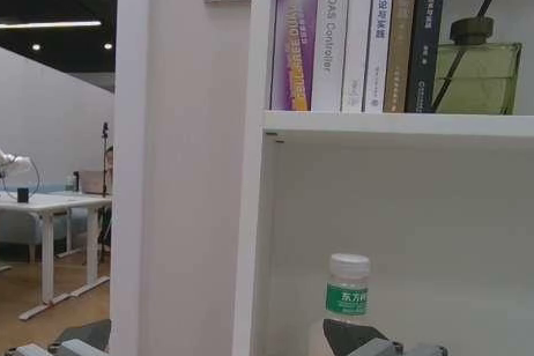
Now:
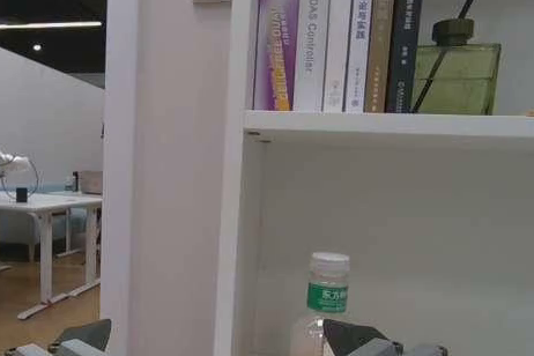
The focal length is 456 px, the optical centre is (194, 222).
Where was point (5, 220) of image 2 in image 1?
[5, 220]
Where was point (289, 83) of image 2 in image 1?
[307, 83]
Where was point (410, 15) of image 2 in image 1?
[431, 14]
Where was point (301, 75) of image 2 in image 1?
[319, 75]
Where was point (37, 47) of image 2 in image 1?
[36, 47]
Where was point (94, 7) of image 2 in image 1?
[94, 7]
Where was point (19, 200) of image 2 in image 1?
[20, 200]
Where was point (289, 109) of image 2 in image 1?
[307, 109]
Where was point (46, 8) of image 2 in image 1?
[46, 8]
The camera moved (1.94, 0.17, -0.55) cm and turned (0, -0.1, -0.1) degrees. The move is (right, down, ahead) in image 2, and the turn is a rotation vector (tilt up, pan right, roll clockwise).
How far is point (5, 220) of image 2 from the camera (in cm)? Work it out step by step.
In image 1: (5, 220)
Lens distortion: small
Corrected for the turn = (5, 220) rotated by (0, 0.1, 0.1) degrees = (6, 220)
Shift in x = 6 - 5 = 1 px, too small to triangulate
Depth by eye ≈ 453.8 cm
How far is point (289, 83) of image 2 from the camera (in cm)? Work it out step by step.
In image 1: (307, 83)
Lens distortion: small
Corrected for the turn = (307, 83) rotated by (0, 0.1, 0.1) degrees = (308, 83)
Shift in x = 308 - 289 = 19 px
Pixels from centre = 308 - 194 = 114 px
Depth = (focal length · move right - pixels from centre · move ahead) / shift = (456 · 1.94 - 114 · (-0.55)) / 19 = (884.64 - (-62.7)) / 19 = 947.34 / 19 = 49.9 cm
